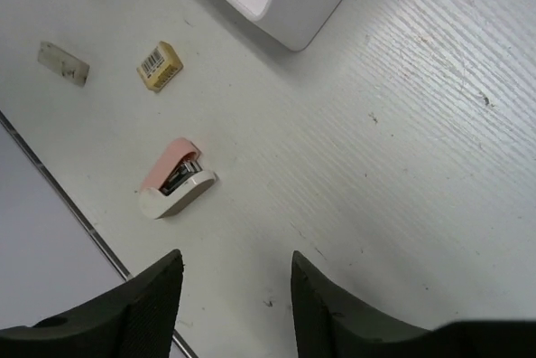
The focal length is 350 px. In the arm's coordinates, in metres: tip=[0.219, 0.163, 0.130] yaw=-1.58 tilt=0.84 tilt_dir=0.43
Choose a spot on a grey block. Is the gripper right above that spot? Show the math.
Grey block: pixel (62, 62)
Spot straight below the gripper: (312, 220)
Offset right in the image ≈ -0.233 m
Offset up in the image ≈ 0.130 m
Image right, in the arm's axes = (cos(yaw), sin(yaw)) = (cos(-1.58), sin(-1.58)) = (-0.009, -1.000)
Image up, in the arm's axes = (-sin(yaw), cos(yaw)) = (1.000, -0.009)
Move = offset right × image right + offset up × image up = -0.233 × (-0.009, -1.000) + 0.130 × (1.000, -0.009) = (0.132, 0.232) m
Goal = tip + move = (0.219, 0.163) + (0.132, 0.232) = (0.351, 0.395) m
Distance to move = √(0.132² + 0.232²) = 0.267 m
Lined up (within 0.02 m)? 0.267 ≥ 0.02, so no
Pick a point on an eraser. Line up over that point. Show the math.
Eraser: pixel (160, 66)
Spot straight below the gripper: (312, 220)
Offset right in the image ≈ -0.121 m
Offset up in the image ≈ 0.114 m
Image right, in the arm's axes = (cos(yaw), sin(yaw)) = (cos(-1.58), sin(-1.58)) = (-0.009, -1.000)
Image up, in the arm's axes = (-sin(yaw), cos(yaw)) = (1.000, -0.009)
Move = offset right × image right + offset up × image up = -0.121 × (-0.009, -1.000) + 0.114 × (1.000, -0.009) = (0.115, 0.120) m
Goal = tip + move = (0.219, 0.163) + (0.115, 0.120) = (0.334, 0.283) m
Distance to move = √(0.115² + 0.120²) = 0.166 m
Lined up before the move (within 0.02 m)? 0.166 ≥ 0.02, so no
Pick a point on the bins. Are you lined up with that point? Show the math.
Bins: pixel (286, 14)
Spot straight below the gripper: (312, 220)
Offset right in the image ≈ -0.002 m
Offset up in the image ≈ 0.119 m
Image right, in the arm's axes = (cos(yaw), sin(yaw)) = (cos(-1.58), sin(-1.58)) = (-0.009, -1.000)
Image up, in the arm's axes = (-sin(yaw), cos(yaw)) = (1.000, -0.009)
Move = offset right × image right + offset up × image up = -0.002 × (-0.009, -1.000) + 0.119 × (1.000, -0.009) = (0.119, 0.001) m
Goal = tip + move = (0.219, 0.163) + (0.119, 0.001) = (0.338, 0.164) m
Distance to move = √(0.119² + 0.001²) = 0.119 m
Lined up (within 0.02 m)? 0.119 ≥ 0.02, so no
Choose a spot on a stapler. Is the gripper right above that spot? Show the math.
Stapler: pixel (175, 181)
Spot straight below the gripper: (312, 220)
Offset right in the image ≈ -0.104 m
Offset up in the image ≈ 0.025 m
Image right, in the arm's axes = (cos(yaw), sin(yaw)) = (cos(-1.58), sin(-1.58)) = (-0.009, -1.000)
Image up, in the arm's axes = (-sin(yaw), cos(yaw)) = (1.000, -0.009)
Move = offset right × image right + offset up × image up = -0.104 × (-0.009, -1.000) + 0.025 × (1.000, -0.009) = (0.026, 0.104) m
Goal = tip + move = (0.219, 0.163) + (0.026, 0.104) = (0.245, 0.267) m
Distance to move = √(0.026² + 0.104²) = 0.107 m
Lined up (within 0.02 m)? 0.107 ≥ 0.02, so no
